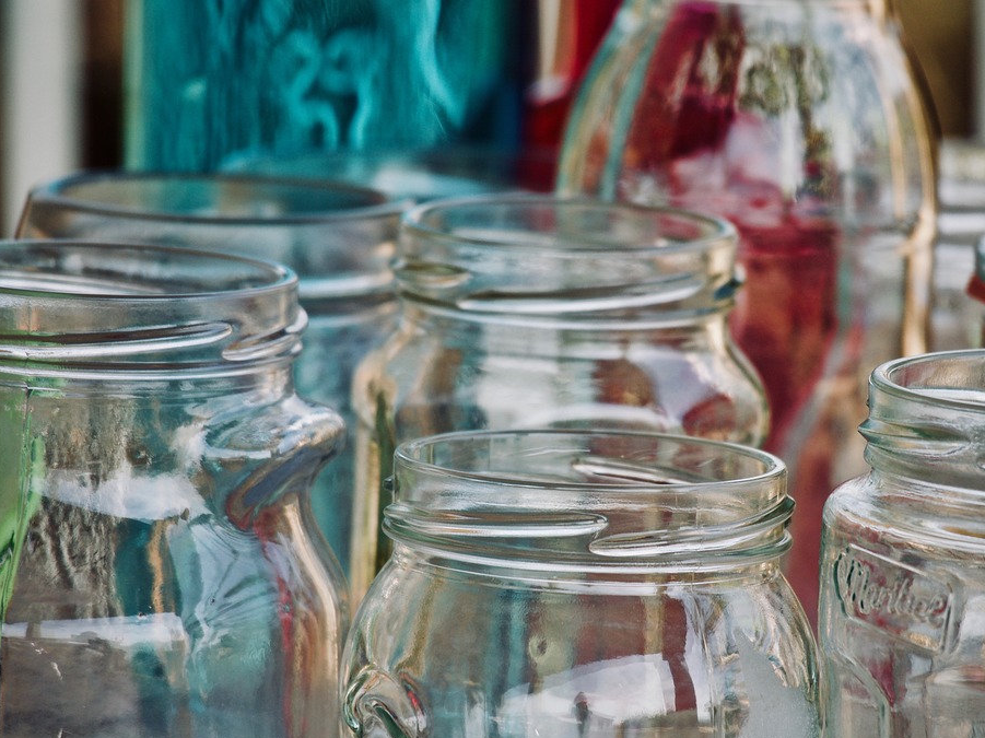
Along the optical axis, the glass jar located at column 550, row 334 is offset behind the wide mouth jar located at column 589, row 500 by 8 cm.
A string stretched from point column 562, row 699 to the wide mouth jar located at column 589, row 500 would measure 3 cm.
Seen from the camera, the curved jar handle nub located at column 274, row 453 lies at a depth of 51 cm.
